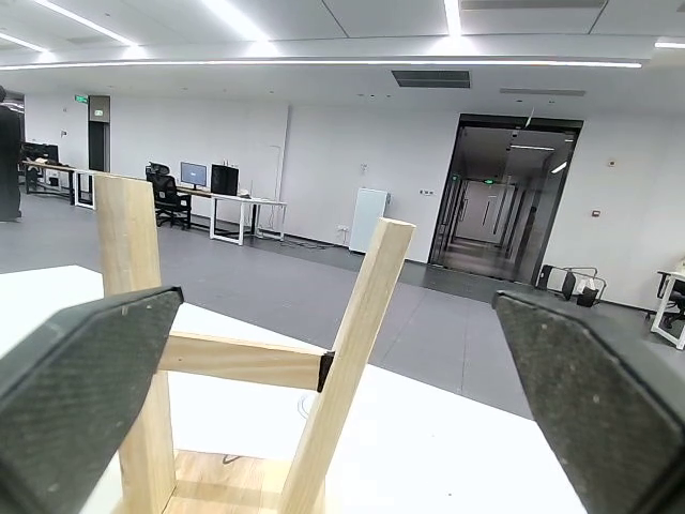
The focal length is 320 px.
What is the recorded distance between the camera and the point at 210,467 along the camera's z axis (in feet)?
0.82

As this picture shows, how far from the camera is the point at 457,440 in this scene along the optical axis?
1.160ft

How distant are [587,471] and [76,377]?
94mm

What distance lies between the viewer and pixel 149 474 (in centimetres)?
20.5

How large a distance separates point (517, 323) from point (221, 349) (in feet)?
0.57

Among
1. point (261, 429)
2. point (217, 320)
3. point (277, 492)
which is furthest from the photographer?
point (217, 320)

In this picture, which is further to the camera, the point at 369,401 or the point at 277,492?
the point at 369,401

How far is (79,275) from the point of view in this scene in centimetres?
65.4

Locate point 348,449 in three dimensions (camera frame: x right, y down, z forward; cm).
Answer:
(0.7, 16.9, 31.7)

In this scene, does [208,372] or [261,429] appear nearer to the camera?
[208,372]

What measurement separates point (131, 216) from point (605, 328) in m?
0.22

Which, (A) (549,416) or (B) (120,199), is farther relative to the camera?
(B) (120,199)

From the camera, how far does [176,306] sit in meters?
0.09

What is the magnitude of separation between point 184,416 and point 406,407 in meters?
0.25

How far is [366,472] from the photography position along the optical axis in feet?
0.97

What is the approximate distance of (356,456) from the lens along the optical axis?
1.017ft

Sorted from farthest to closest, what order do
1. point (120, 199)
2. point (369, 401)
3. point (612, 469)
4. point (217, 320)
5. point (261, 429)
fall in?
point (217, 320) > point (369, 401) > point (261, 429) > point (120, 199) > point (612, 469)

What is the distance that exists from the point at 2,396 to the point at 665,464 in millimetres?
94

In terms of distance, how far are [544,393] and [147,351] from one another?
0.09 meters

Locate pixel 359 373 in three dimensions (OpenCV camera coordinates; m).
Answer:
(0.011, 0.057, 0.190)

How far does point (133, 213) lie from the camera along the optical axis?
0.19 metres

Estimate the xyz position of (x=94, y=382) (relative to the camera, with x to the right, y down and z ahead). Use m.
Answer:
(-0.046, 0.020, 0.061)

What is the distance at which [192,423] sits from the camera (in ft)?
1.05
